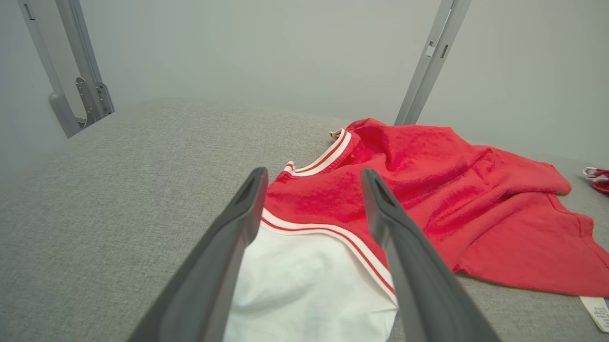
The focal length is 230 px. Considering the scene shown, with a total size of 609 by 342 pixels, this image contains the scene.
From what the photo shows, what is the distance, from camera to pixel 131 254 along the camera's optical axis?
178 millimetres

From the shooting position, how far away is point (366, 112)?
73.8cm

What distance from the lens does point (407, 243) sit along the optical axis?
6.9 centimetres

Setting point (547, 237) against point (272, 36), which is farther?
point (272, 36)

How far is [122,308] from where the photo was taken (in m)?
0.150

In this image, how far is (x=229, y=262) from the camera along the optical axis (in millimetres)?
67

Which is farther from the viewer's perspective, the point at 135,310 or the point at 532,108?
the point at 532,108

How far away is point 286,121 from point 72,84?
74.9 cm

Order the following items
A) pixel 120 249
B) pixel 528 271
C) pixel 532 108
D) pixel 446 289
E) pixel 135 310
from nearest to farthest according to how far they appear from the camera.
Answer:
pixel 446 289, pixel 135 310, pixel 120 249, pixel 528 271, pixel 532 108

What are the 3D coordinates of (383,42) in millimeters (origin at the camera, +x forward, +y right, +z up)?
(622, 216, 330)

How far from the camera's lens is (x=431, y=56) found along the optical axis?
2.103 feet

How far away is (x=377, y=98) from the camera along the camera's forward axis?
0.712 m

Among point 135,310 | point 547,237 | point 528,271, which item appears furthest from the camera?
point 547,237

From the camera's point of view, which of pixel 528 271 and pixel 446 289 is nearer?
pixel 446 289

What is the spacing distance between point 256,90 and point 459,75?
60.4cm

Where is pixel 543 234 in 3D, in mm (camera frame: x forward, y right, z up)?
(249, 270, -80)

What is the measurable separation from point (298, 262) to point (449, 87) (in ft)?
2.455

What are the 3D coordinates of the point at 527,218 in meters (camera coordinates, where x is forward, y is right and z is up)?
(0.264, 0.266, -0.065)

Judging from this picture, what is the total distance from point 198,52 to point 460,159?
2.289 feet

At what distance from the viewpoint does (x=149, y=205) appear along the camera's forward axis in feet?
0.706

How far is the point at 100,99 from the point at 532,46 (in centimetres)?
130.5

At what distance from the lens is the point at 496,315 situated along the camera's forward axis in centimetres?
17.8

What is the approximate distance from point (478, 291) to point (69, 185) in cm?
40.0
